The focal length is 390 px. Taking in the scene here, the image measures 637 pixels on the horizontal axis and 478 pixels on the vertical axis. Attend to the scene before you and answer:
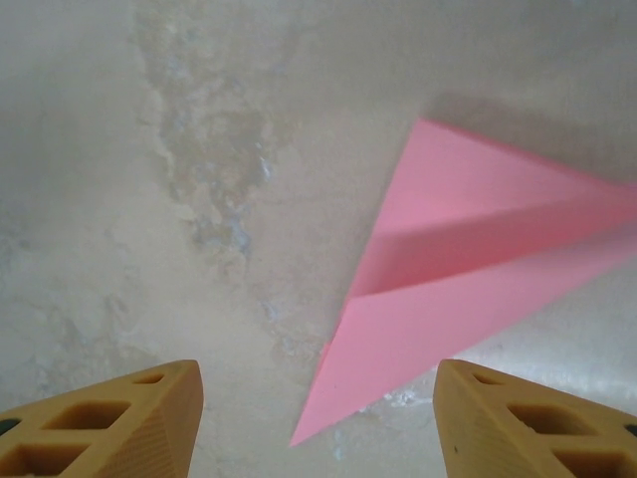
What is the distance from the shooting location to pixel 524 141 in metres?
0.137

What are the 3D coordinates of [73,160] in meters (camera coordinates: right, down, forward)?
(-0.177, -0.055, 0.284)

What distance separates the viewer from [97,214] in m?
0.284

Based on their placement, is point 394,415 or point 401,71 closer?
point 401,71

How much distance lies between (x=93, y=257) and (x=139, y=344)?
76 millimetres

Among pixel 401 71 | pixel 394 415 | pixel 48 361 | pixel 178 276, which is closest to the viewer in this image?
pixel 401 71

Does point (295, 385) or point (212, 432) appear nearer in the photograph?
point (295, 385)

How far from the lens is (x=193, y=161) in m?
0.221

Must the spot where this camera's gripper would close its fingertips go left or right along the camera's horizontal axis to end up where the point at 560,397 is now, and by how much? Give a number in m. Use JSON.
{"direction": "right", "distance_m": 0.045}

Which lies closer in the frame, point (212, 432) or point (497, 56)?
point (497, 56)

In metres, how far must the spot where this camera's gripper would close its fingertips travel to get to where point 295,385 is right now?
0.138

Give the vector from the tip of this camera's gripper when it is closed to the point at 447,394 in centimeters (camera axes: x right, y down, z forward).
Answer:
(2.8, 0.1, -0.8)

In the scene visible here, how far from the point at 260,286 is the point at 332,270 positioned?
49mm

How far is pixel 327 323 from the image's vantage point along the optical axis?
19.9 centimetres

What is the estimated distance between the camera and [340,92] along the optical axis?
0.167 m

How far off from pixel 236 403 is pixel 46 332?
0.799 ft

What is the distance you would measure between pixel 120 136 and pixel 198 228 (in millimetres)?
83

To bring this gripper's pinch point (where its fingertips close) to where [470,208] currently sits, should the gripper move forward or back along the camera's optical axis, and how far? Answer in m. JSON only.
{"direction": "forward", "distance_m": 0.056}

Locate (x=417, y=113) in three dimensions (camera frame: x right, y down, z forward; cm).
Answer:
(4.0, -4.8, 15.3)

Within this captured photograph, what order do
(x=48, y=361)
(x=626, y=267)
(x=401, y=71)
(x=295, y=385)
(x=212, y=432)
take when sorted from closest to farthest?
(x=626, y=267) → (x=401, y=71) → (x=295, y=385) → (x=212, y=432) → (x=48, y=361)

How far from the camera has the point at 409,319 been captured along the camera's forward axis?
6.86 inches

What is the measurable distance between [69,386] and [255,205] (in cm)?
31.6

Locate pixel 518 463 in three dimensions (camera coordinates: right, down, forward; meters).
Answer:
(0.030, 0.034, 0.058)

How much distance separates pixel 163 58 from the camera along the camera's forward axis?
21.5 centimetres

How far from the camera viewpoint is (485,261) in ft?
0.496

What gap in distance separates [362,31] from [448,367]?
132mm

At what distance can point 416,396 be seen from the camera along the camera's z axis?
18.3 cm
